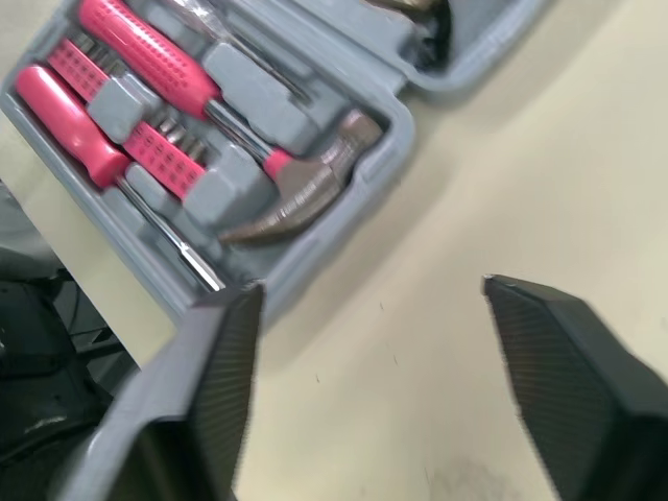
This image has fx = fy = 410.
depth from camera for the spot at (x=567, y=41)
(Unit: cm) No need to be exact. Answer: 16 centimeters.
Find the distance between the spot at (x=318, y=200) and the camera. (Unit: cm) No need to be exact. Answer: 16 centimeters.
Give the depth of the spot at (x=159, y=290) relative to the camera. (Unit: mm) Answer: 170 millimeters.
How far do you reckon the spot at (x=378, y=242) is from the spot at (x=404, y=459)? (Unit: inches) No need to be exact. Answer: 3 inches.
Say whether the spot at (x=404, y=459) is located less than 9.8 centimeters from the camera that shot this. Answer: No.
